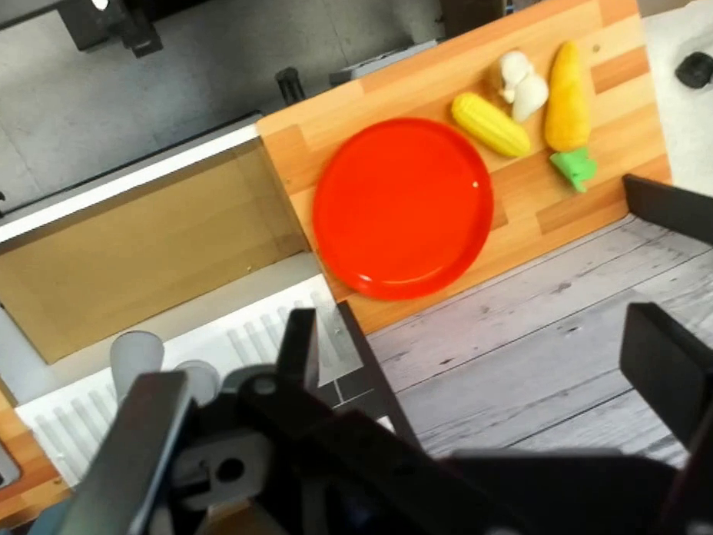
Operator: What distance separates the surface at x=407, y=247 from the camera?
1: 57 cm
2: 21 cm
3: 35 cm
4: 93 cm
Robot: 1
Operator: Figure out the depth difference between the surface at x=625, y=143 and the closer surface at x=144, y=345
1: 17 cm
2: 30 cm
Robot: 1
Operator: I need to know which is nearer the camera, the surface at x=647, y=409 or the surface at x=509, y=338.
1: the surface at x=509, y=338
2: the surface at x=647, y=409
Robot: 2
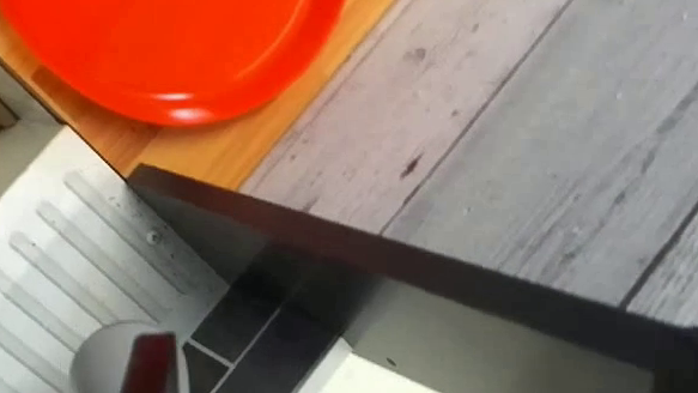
Operator: What distance separates the surface at x=485, y=103 from the camera?
1: 19 cm
2: 36 cm
Robot: 2
Operator: I need to know which is nearer the camera, the surface at x=463, y=218 or the surface at x=231, y=70.
1: the surface at x=463, y=218
2: the surface at x=231, y=70
Robot: 1
